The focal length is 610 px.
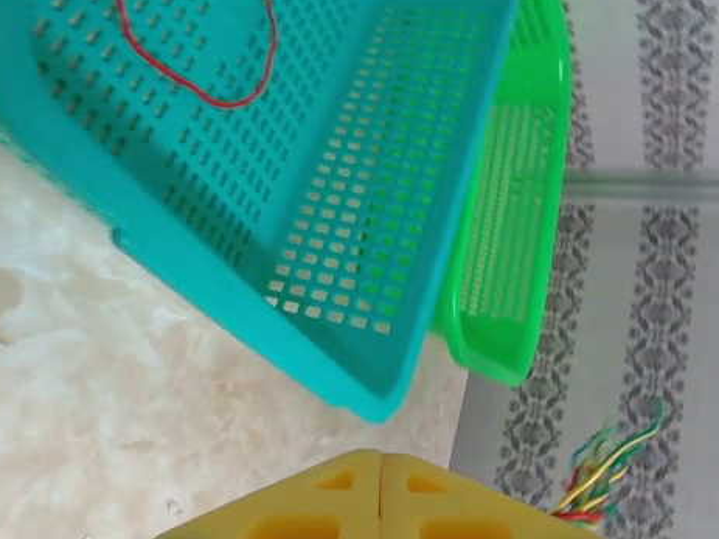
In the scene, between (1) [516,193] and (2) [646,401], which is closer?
(1) [516,193]

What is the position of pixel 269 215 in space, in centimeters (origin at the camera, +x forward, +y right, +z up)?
(36.9, -5.4, 3.3)

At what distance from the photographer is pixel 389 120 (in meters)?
0.396

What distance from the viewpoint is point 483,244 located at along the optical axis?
0.651 m

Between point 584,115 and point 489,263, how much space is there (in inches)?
10.20

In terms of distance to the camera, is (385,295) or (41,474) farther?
(385,295)

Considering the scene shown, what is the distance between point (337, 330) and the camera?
335 millimetres

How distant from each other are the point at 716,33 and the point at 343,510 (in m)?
0.676

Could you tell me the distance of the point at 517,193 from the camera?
0.656 meters

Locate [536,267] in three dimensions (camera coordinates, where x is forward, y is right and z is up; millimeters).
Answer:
(630, 184, 2)

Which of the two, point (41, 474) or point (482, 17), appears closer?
point (41, 474)

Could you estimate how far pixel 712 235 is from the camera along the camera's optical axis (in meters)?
0.774

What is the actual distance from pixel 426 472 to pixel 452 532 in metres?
0.011

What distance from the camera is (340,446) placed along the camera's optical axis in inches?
18.99

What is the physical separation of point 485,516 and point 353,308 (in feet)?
0.881

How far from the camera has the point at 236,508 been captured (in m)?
0.073

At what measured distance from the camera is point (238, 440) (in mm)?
371

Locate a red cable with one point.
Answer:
(238, 104)
